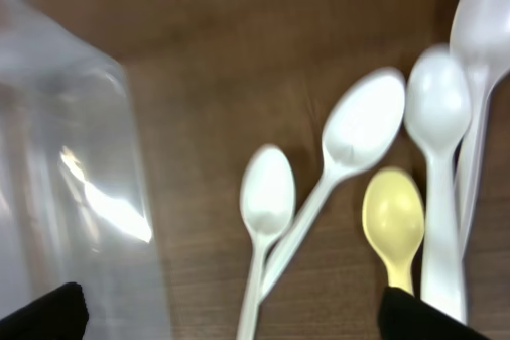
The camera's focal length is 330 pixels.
If the photo were cut vertically halfway between the yellow spoon located at (x=392, y=205) and the glossy white spoon located at (x=495, y=24), would the glossy white spoon located at (x=495, y=24) be on the left or right piece? Answer: right
If the photo were read like a map with north at the top, which of the broad white spoon located at (x=366, y=117) or the yellow spoon located at (x=392, y=205) would be further north? Answer: the broad white spoon
If a sideways scanning beam hits the broad white spoon located at (x=366, y=117) after the glossy white spoon located at (x=495, y=24), is it travelling toward the left or right? Answer: left
Would pulling the yellow spoon located at (x=392, y=205) to the right bring it closer to the centre of the photo? Answer: no
